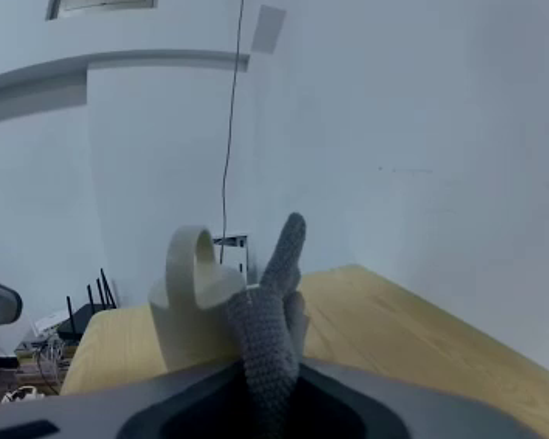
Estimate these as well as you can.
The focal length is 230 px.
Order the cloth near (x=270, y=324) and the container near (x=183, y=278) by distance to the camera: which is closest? Looks like the cloth.
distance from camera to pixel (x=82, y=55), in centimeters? About 66.1cm.
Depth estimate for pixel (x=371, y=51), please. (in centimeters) It's about 45.8cm away.
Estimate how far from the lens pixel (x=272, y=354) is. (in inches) About 3.0in from the camera.
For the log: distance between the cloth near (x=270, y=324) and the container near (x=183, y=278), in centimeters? ~4.8cm
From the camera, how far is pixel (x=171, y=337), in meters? The depth is 0.109m.
